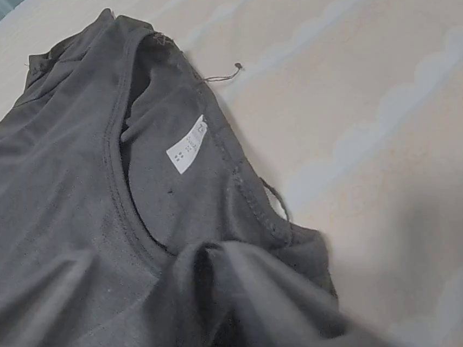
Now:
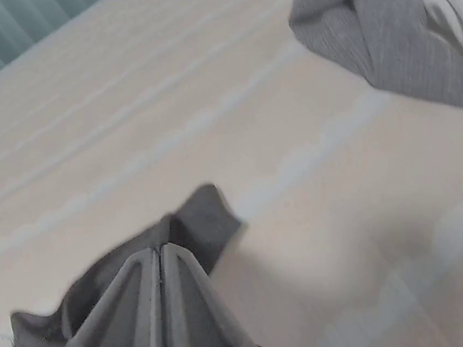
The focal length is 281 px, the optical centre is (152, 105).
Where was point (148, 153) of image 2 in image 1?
[93, 11]
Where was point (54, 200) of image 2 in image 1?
[51, 42]
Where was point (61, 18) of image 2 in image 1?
out of view
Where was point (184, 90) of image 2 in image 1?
out of view
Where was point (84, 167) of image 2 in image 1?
[66, 27]
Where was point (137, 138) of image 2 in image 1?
[91, 9]
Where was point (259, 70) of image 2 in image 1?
out of view
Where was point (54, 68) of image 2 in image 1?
out of view
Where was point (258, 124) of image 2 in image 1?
out of view
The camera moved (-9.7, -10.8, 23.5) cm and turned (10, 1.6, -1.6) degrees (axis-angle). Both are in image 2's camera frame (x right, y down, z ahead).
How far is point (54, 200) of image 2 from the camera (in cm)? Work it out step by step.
Same point in image 1: (51, 42)
Lens distortion: too large to triangulate
Estimated depth ≈ 21.7 cm
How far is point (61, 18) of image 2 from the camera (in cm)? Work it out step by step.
Same point in image 1: out of view, so can't triangulate
Estimated depth ≈ 121.4 cm
